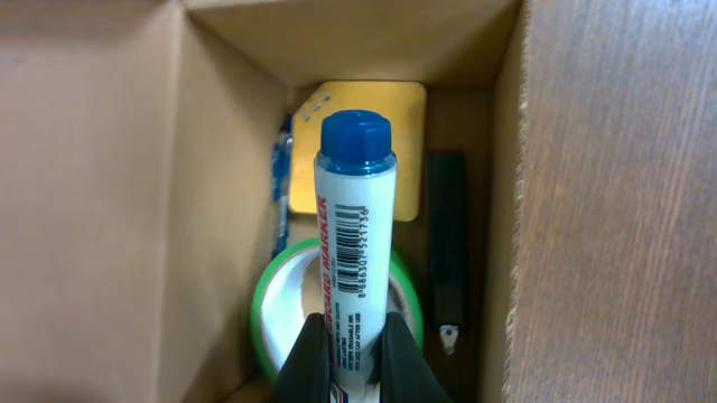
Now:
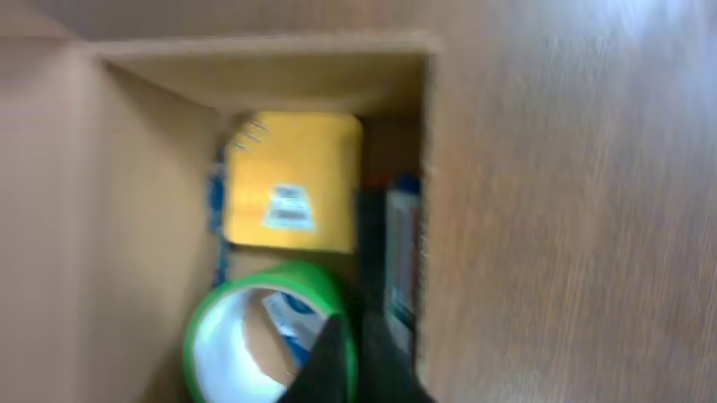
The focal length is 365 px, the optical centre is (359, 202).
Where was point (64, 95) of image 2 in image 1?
[158, 50]
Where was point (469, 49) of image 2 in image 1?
[542, 15]
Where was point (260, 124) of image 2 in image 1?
[327, 94]
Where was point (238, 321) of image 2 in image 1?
[297, 290]
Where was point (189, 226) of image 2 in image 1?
[257, 193]
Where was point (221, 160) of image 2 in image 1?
[288, 130]
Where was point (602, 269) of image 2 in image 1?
[688, 244]
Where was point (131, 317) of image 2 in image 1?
[207, 272]
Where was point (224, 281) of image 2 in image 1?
[286, 248]
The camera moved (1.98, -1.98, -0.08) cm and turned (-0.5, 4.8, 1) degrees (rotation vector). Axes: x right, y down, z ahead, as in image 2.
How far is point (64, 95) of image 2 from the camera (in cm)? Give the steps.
Same point in image 1: (158, 50)
Lens distortion: small
Corrected for the turn = (158, 50) rotated by (0.5, -4.8, -1) degrees = (112, 42)
Shift in y = 42 − 95 = -53 px
Pixels from centre = 42 − 202 = -160 px
Depth = (focal length × move down − pixels from centre × move ahead) / shift = (365 × (-1.98) − (-160) × (-0.08)) / (-53) = (-722.7 − 12.8) / (-53) = -735.5 / (-53) = 13.9 cm
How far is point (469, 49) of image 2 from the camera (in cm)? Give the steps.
Same point in image 1: (542, 15)
Lens distortion: small
Corrected for the turn = (542, 15) rotated by (0.5, -4.8, -1) degrees = (503, 15)
Shift in x = 503 − 469 = 34 px
Pixels from centre = 503 − 359 = 144 px
Depth = (focal length × move right − pixels from centre × move ahead) / shift = (365 × 1.98 − 144 × (-0.08)) / 34 = (722.7 − (-11.52)) / 34 = 734.22 / 34 = 21.6 cm
